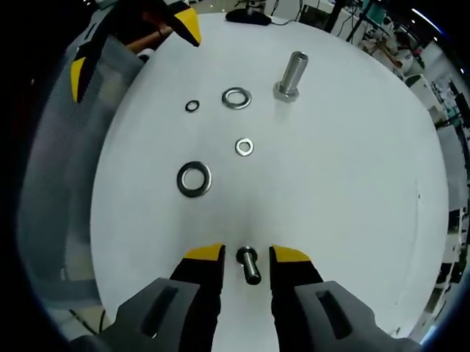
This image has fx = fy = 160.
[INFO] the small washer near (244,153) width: 19 mm
